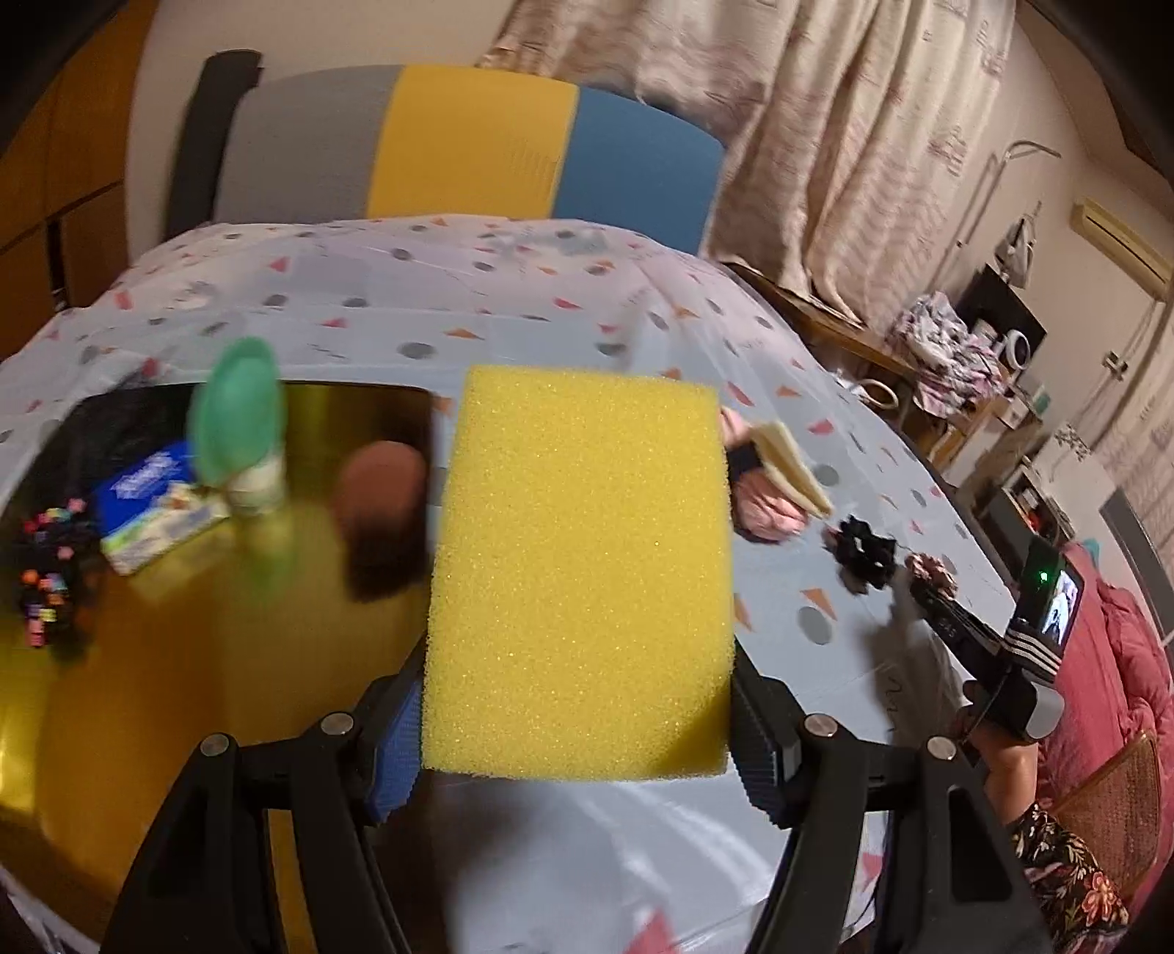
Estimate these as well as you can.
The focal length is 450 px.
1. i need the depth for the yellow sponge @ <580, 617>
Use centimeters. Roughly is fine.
10 cm from the camera.
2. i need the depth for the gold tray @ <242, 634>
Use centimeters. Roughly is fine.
16 cm from the camera.
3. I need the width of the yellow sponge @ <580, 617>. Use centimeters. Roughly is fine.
7 cm wide.
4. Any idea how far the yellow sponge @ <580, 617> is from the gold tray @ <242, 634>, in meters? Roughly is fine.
Close to 0.17 m.
